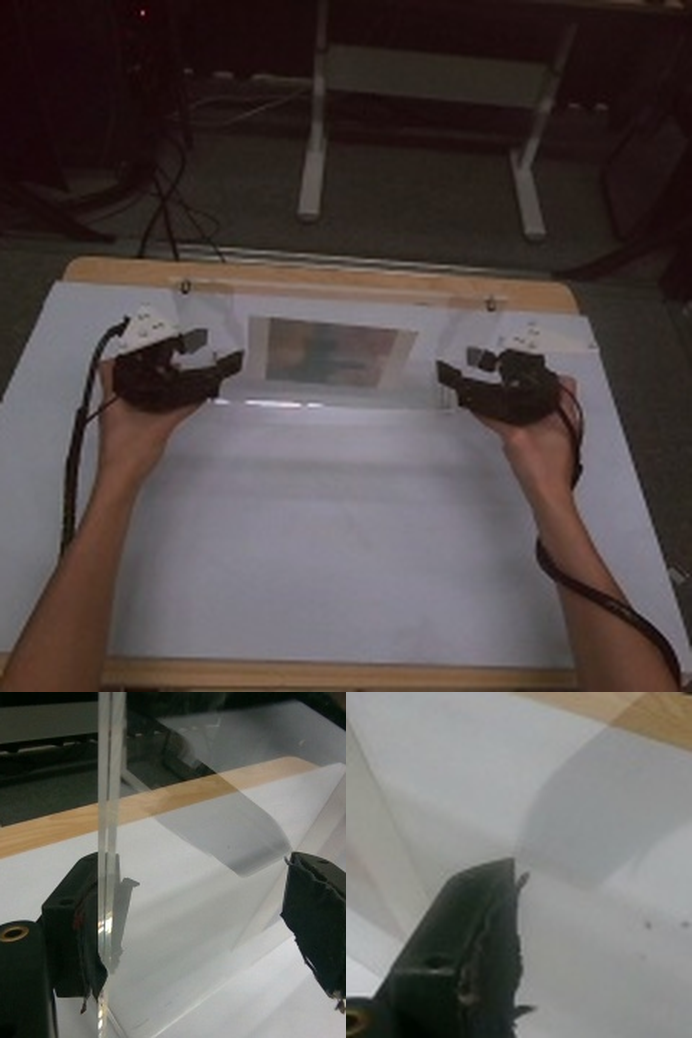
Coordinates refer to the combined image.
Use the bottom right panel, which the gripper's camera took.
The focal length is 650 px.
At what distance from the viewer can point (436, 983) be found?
2.95 inches

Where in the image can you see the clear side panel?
[675, 897]

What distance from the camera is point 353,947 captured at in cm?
26.4

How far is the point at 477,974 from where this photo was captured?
0.267 feet

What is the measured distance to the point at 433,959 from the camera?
0.078 m

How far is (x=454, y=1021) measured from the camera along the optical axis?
0.076m

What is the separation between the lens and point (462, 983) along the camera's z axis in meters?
0.077
